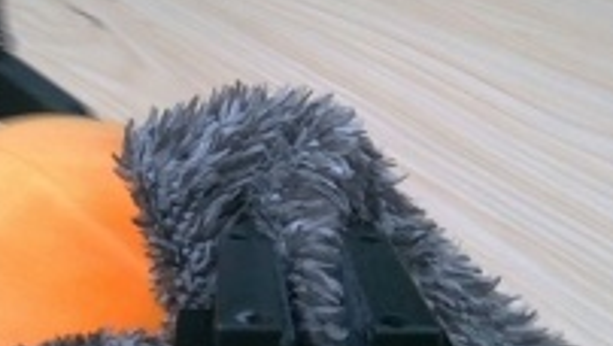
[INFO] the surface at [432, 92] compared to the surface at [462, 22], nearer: The surface at [432, 92].
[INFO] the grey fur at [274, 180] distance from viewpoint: 4.6 inches.
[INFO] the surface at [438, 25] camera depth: 15.7 inches.
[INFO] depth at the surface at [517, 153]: 12.1 inches.
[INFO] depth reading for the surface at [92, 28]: 16.4 inches.
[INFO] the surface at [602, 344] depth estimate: 9.0 inches.
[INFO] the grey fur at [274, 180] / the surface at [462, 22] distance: 12.2 inches.
